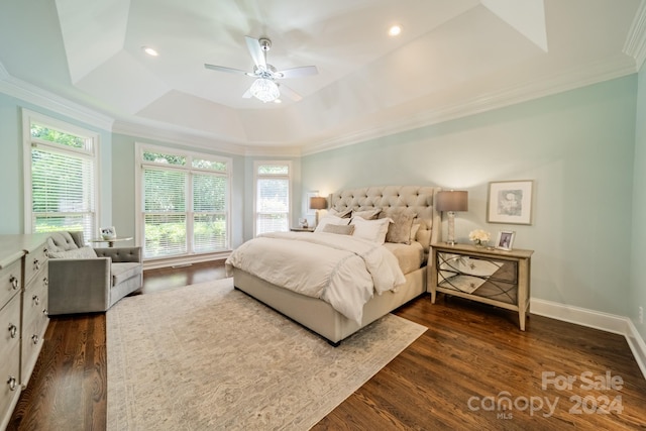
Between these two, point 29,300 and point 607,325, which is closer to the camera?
point 29,300

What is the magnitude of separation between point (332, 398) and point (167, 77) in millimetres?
4637

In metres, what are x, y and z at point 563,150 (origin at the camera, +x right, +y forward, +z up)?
(2.70, 2.68, 0.72)

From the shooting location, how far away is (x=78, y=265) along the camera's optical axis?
2730mm

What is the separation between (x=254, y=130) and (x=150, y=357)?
451 cm

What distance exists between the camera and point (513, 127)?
301 centimetres

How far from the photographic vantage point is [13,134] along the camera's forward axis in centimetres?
296

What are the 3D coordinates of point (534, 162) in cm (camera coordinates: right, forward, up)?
(253, 286, 64)

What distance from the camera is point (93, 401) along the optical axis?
5.06ft

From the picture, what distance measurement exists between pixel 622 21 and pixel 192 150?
6.34 meters

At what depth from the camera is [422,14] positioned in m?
2.37

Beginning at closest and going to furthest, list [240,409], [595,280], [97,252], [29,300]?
[240,409]
[29,300]
[595,280]
[97,252]

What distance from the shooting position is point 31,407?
1.47 meters

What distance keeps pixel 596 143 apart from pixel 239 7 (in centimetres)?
390

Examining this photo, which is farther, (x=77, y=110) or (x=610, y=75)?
(x=77, y=110)

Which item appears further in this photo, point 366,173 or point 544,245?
point 366,173

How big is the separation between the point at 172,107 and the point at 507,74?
201 inches

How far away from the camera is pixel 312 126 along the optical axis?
15.6 ft

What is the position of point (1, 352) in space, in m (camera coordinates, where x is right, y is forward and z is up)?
(-1.69, 1.26, -0.72)

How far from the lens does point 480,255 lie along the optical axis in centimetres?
279

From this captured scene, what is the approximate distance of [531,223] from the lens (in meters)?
2.88

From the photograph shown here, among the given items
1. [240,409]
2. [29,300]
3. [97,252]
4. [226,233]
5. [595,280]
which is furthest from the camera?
[226,233]

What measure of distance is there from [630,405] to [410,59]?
140 inches
